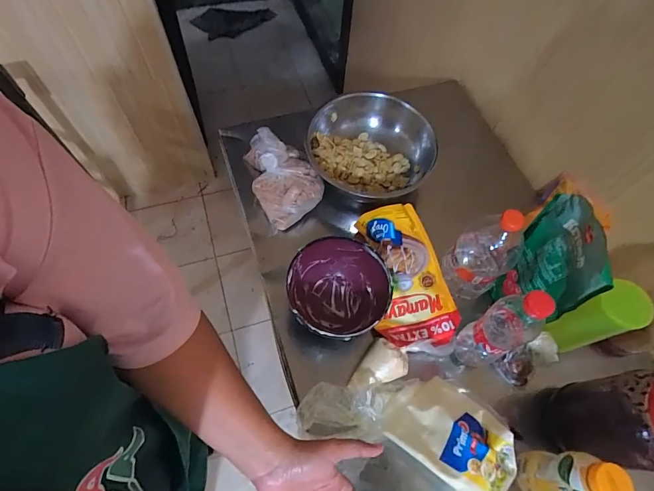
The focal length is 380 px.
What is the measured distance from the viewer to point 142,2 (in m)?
1.002

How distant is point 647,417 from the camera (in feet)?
1.391

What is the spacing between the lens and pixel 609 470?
41.1 cm

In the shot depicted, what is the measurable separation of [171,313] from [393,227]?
45.9cm

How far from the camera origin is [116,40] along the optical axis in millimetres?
1030

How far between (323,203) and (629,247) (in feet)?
1.794

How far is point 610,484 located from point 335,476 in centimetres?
29.5

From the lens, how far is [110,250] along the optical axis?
27.1cm

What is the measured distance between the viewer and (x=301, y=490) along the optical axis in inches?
15.79

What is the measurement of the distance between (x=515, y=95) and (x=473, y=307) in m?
0.497

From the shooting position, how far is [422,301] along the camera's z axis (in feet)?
2.203

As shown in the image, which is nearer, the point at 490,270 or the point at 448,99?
the point at 490,270

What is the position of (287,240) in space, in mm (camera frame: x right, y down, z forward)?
(-76, -10, 725)

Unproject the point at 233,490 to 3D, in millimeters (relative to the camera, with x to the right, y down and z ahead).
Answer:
(-273, 717, 1100)

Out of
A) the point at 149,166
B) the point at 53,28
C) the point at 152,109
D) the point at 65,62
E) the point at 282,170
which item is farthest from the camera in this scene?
the point at 149,166

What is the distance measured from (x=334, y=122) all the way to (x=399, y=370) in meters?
0.529

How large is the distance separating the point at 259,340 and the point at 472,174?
888 mm

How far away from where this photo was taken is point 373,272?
652 mm

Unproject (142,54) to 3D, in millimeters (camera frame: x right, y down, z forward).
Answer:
(-545, -565, 1109)

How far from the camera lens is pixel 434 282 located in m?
0.685

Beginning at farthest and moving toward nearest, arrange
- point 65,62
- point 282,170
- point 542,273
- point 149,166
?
point 149,166, point 65,62, point 282,170, point 542,273

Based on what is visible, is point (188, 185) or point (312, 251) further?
point (188, 185)

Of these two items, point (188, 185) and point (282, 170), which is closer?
point (282, 170)
